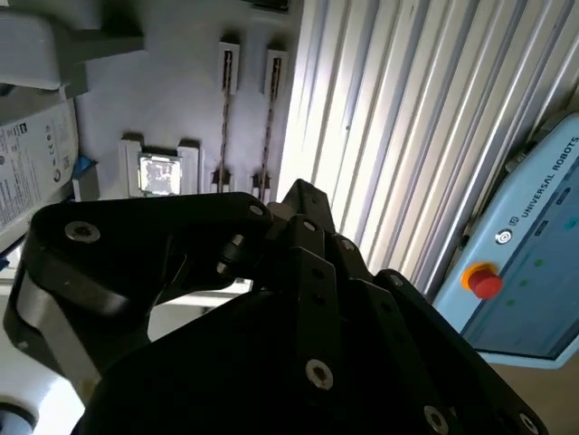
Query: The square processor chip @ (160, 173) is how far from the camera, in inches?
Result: 12.0
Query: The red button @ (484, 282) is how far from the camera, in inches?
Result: 13.7
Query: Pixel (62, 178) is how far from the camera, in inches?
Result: 10.8
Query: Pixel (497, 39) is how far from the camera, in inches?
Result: 11.6
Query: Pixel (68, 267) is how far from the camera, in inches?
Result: 2.7
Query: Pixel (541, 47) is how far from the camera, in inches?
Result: 11.9
